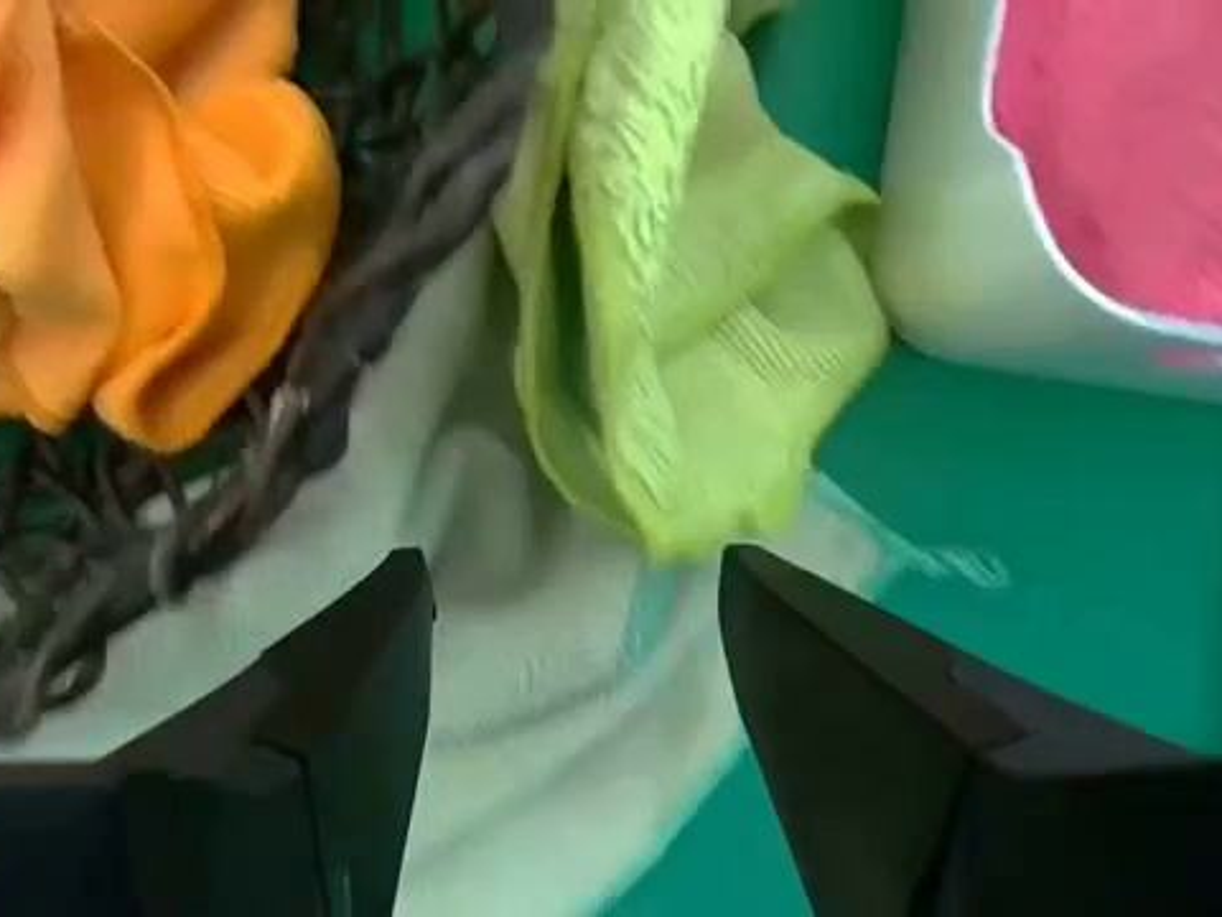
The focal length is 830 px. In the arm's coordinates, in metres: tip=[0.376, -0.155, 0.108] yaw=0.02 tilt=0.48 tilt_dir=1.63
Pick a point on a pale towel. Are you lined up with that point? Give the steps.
Pale towel: pixel (495, 635)
Where the gripper would land: (551, 583)
Gap right in the picture ≈ -0.011 m
Gap up in the picture ≈ -0.011 m
Picture right, in the arm's axes = (cos(yaw), sin(yaw)) = (cos(0.02), sin(0.02)) = (1.000, 0.020)
Picture up, in the arm's axes = (-sin(yaw), cos(yaw)) = (-0.020, 1.000)
Move = gap right × picture right + gap up × picture up = -0.011 × (1.000, 0.020) + (-0.011) × (-0.020, 1.000) = (-0.011, -0.011) m
New position = tip + move = (0.376, -0.155) + (-0.011, -0.011) = (0.365, -0.166) m
Distance to move = √((-0.011)² + (-0.011)²) = 0.016 m
Lined up (within 0.02 m)? 0.016 < 0.02, so yes
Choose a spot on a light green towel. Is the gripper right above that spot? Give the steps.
Light green towel: pixel (683, 304)
Where the gripper would land: (551, 583)
Gap right in the picture ≈ 0.027 m
Gap up in the picture ≈ 0.056 m
Picture right, in the arm's axes = (cos(yaw), sin(yaw)) = (cos(0.02), sin(0.02)) = (1.000, 0.020)
Picture up, in the arm's axes = (-sin(yaw), cos(yaw)) = (-0.020, 1.000)
Move = gap right × picture right + gap up × picture up = 0.027 × (1.000, 0.020) + 0.056 × (-0.020, 1.000) = (0.026, 0.057) m
New position = tip + move = (0.376, -0.155) + (0.026, 0.057) = (0.402, -0.098) m
Distance to move = √(0.026² + 0.057²) = 0.063 m
Lined up (within 0.02 m)? 0.063 ≥ 0.02, so no
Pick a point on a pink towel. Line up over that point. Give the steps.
Pink towel: pixel (1154, 128)
Where the gripper would land: (551, 583)
Gap right in the picture ≈ 0.106 m
Gap up in the picture ≈ 0.080 m
Picture right, in the arm's axes = (cos(yaw), sin(yaw)) = (cos(0.02), sin(0.02)) = (1.000, 0.020)
Picture up, in the arm's axes = (-sin(yaw), cos(yaw)) = (-0.020, 1.000)
Move = gap right × picture right + gap up × picture up = 0.106 × (1.000, 0.020) + 0.080 × (-0.020, 1.000) = (0.104, 0.082) m
New position = tip + move = (0.376, -0.155) + (0.104, 0.082) = (0.480, -0.073) m
Distance to move = √(0.104² + 0.082²) = 0.132 m
Lined up to begin with (within 0.02 m)? 0.132 ≥ 0.02, so no
